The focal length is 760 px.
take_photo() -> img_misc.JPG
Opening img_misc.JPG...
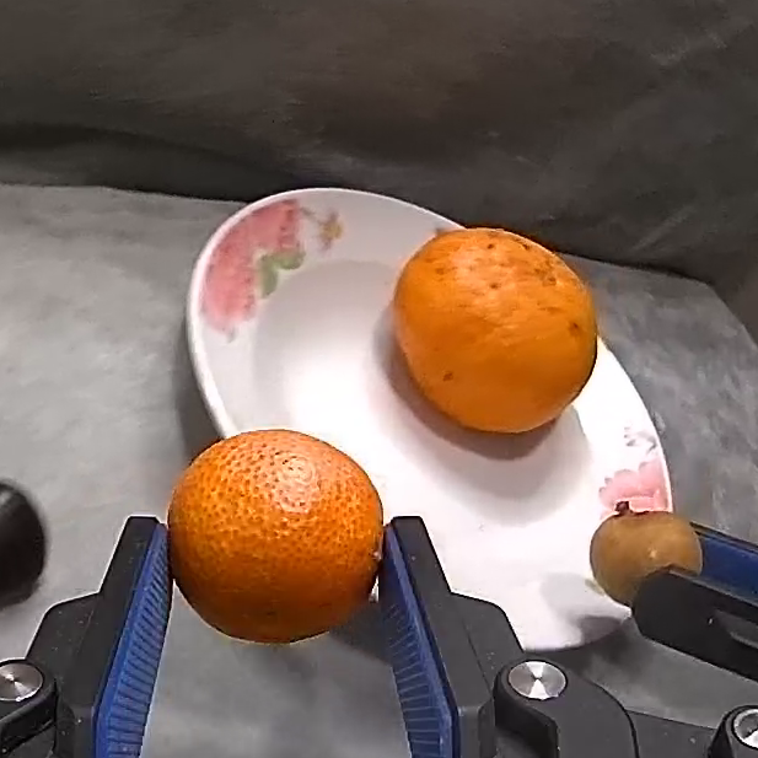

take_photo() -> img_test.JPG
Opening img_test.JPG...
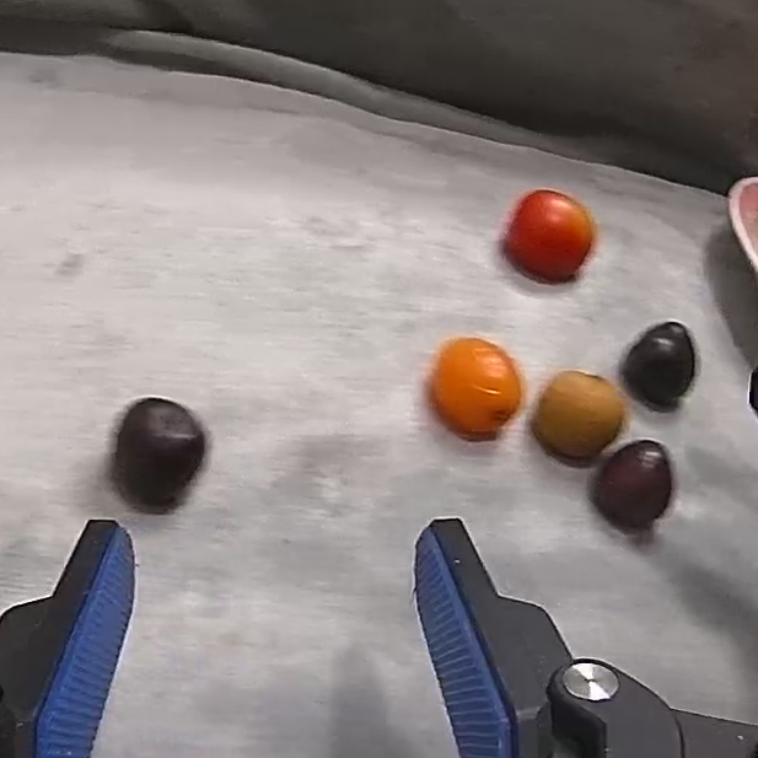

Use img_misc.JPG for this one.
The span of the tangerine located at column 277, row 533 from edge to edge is 3cm.
